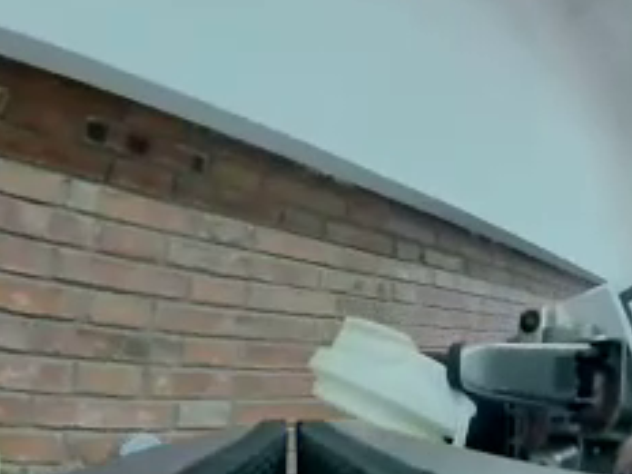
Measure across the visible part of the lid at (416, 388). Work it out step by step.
Physical size ≈ 8.0 cm
Opposite edges: (315, 354), (473, 407)
Size in pixels = √((473 - 315)² + (407 - 354)²) = 167 px
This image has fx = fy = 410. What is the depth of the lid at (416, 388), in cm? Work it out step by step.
Depth = focal length · physical size / size in pixels = 410 · 8.0 / 167 = 19.6 cm
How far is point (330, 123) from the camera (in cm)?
77.5
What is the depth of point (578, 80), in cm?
190.2
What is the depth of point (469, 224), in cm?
112.2
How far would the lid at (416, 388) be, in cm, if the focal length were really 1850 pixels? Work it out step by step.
Depth = focal length · physical size / size in pixels = 1850 · 8.0 / 167 = 88.6 cm
